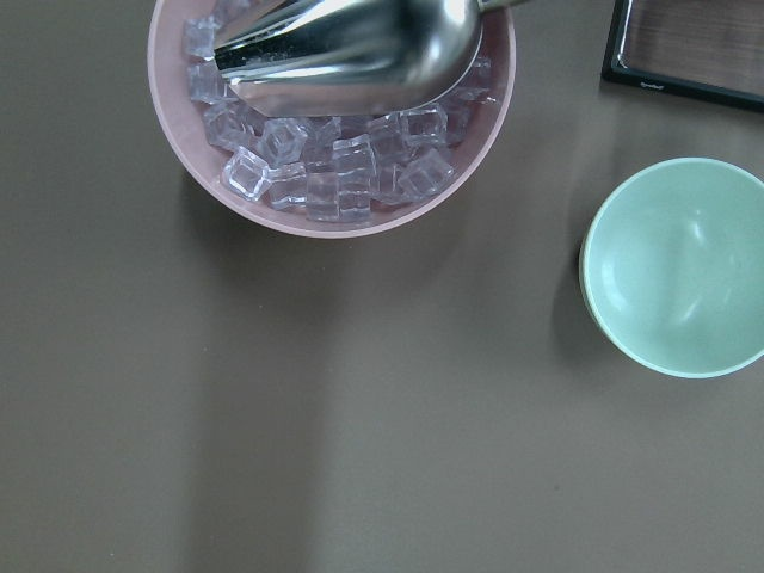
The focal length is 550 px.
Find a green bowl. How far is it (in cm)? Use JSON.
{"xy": [672, 251], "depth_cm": 38.3}
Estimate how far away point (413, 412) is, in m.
0.387
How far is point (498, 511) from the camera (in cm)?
38.5
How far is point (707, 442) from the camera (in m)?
0.387
